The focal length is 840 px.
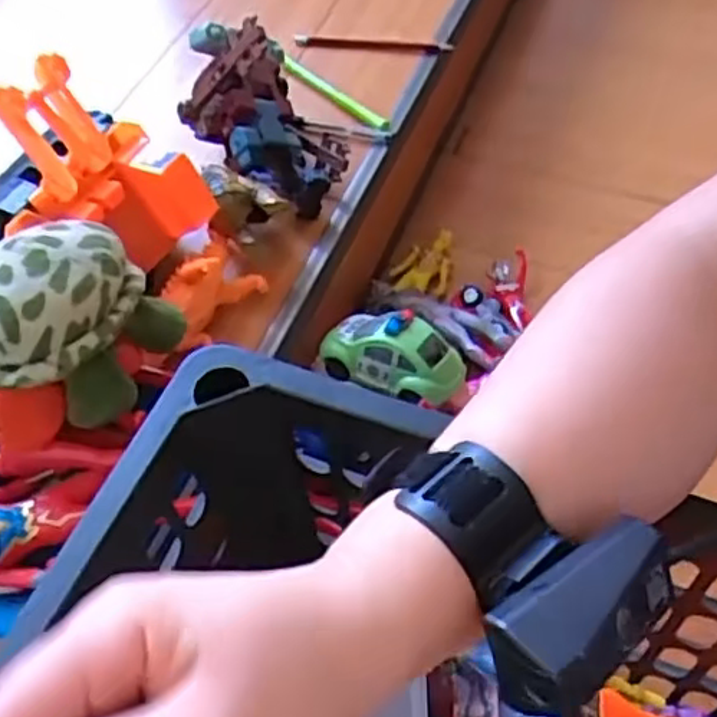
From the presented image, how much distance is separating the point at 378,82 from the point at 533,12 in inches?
11.76

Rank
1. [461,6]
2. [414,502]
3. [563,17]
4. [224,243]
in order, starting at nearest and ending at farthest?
1. [414,502]
2. [224,243]
3. [461,6]
4. [563,17]

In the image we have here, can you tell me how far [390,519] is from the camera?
0.28 m

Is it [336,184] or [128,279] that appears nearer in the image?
[128,279]

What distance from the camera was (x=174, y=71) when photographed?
0.75 meters

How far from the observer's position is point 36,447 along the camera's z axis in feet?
1.57

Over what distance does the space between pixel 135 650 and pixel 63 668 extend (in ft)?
0.06

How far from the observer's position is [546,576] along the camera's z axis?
0.861 feet

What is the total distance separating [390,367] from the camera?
0.59 meters

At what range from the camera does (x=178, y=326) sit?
1.687ft

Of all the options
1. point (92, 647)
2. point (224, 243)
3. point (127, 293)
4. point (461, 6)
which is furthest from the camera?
point (461, 6)

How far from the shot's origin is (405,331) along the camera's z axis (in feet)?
1.93

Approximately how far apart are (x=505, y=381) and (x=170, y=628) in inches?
5.75

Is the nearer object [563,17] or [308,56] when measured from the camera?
[308,56]

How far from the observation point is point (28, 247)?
438 mm

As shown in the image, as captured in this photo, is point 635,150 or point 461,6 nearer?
point 461,6

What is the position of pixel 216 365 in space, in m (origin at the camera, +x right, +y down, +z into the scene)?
(-0.065, 0.003, 0.391)

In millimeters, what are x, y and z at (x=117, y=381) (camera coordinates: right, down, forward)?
(-134, 13, 473)

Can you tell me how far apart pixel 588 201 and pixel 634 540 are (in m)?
0.63

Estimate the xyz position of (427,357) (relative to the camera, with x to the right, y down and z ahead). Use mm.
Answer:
(50, -1, 594)

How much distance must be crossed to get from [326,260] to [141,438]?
32.7 centimetres

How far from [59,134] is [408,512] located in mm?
355

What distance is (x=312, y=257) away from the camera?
667 millimetres
